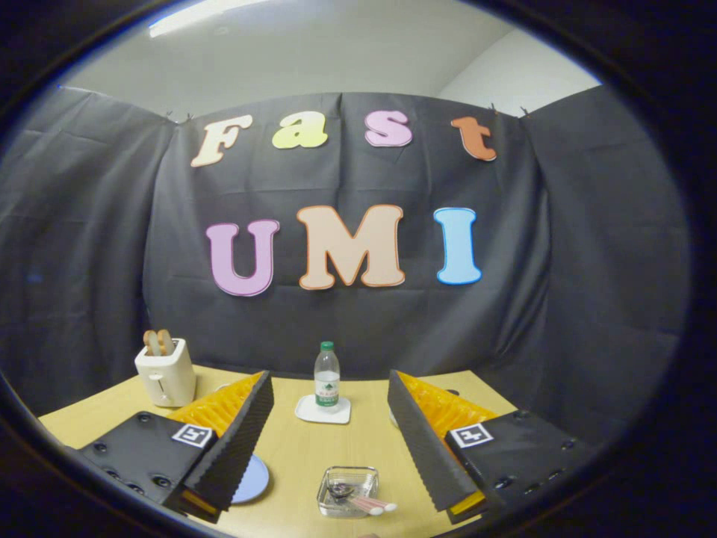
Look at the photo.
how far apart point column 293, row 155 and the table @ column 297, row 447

1.09 metres

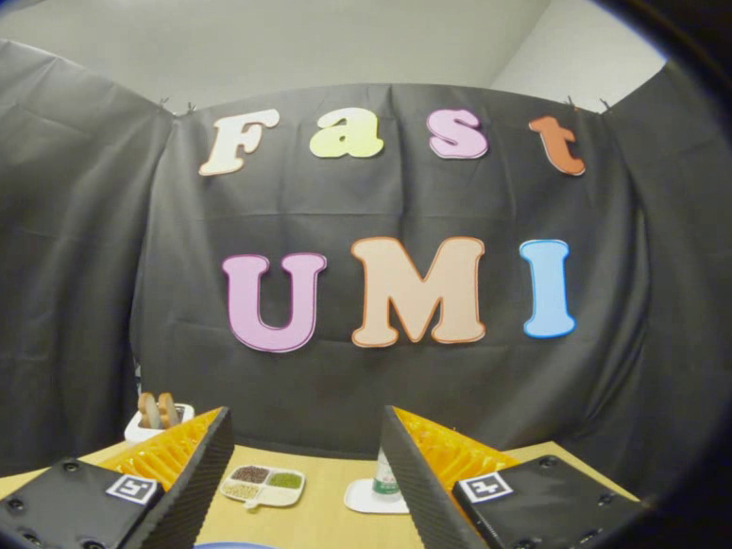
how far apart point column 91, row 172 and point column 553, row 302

1.55 metres

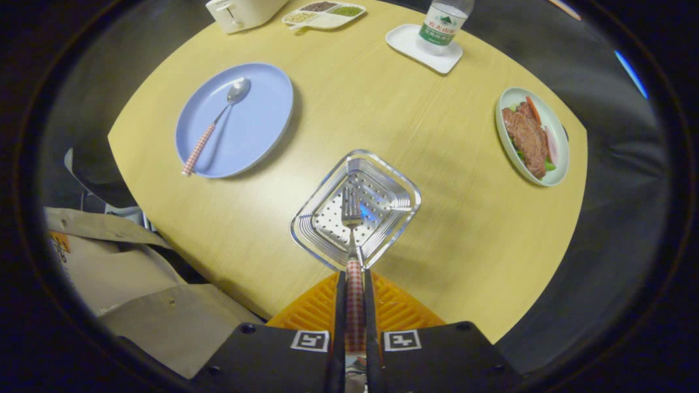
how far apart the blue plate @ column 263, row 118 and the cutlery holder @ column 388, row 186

0.22 metres

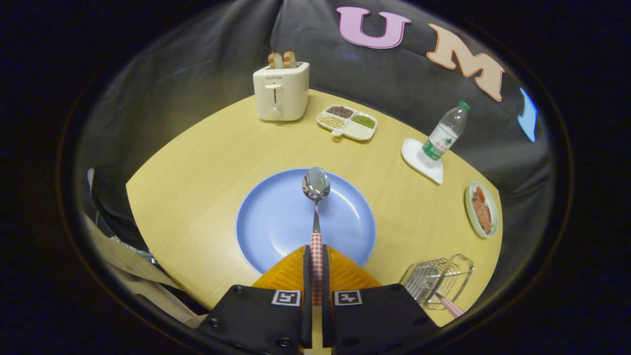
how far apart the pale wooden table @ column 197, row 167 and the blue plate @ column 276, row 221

0.25 metres

